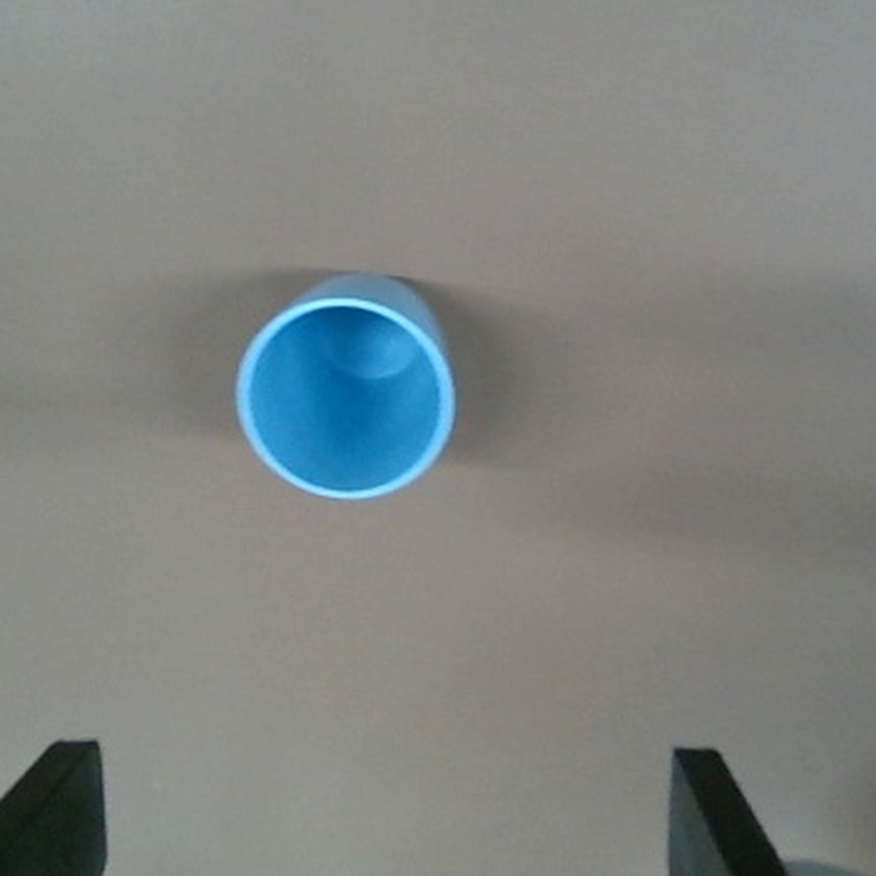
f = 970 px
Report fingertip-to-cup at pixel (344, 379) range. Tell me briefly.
Something like 30.3 cm.
